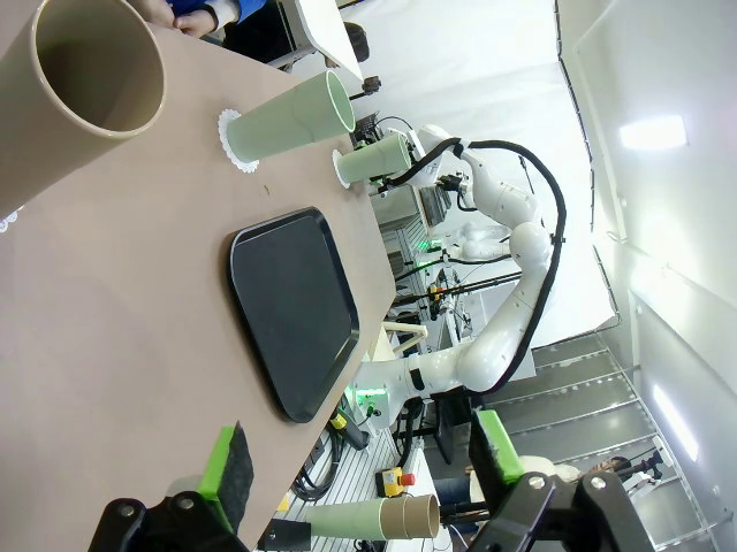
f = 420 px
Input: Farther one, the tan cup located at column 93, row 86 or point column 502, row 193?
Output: point column 502, row 193
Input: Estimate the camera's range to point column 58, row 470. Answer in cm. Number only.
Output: 20.7
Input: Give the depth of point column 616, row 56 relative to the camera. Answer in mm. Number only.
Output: 2525
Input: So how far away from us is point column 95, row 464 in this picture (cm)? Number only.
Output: 23.9
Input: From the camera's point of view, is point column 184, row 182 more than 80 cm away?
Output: No
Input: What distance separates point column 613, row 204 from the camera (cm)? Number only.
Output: 355.4
